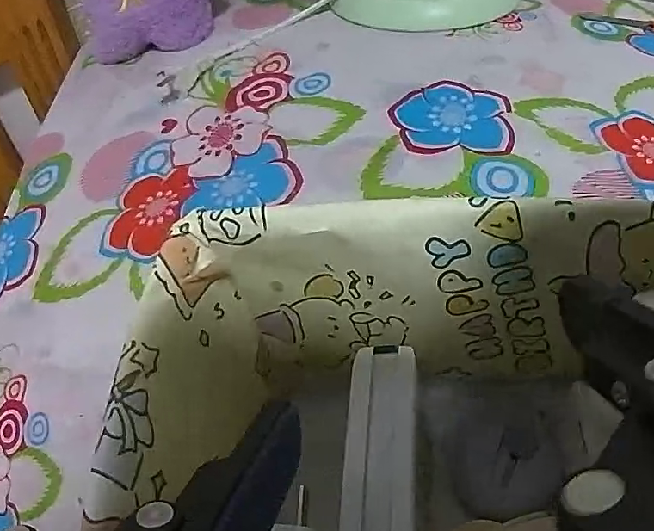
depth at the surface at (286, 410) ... 11.0 cm
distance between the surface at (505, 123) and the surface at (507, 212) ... 19.5 cm
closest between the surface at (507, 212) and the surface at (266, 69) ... The surface at (507, 212)
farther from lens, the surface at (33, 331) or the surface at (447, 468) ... The surface at (33, 331)
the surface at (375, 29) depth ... 39.8 cm
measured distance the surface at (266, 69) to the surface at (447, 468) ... 31.2 cm
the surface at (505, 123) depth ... 29.7 cm
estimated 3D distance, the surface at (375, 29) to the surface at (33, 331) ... 32.9 cm
